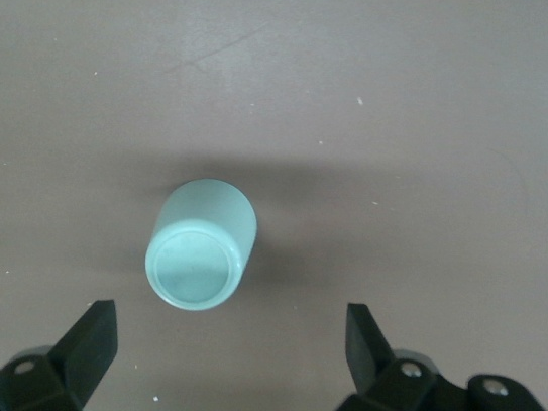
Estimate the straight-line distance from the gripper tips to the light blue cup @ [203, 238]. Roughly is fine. Measured from the fingertips, the light blue cup @ [203, 238] is 6 centimetres away.
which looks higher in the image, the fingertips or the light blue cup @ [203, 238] In the image, the light blue cup @ [203, 238] appears higher than the fingertips.
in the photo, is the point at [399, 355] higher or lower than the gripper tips In the photo, the point at [399, 355] appears lower than the gripper tips.
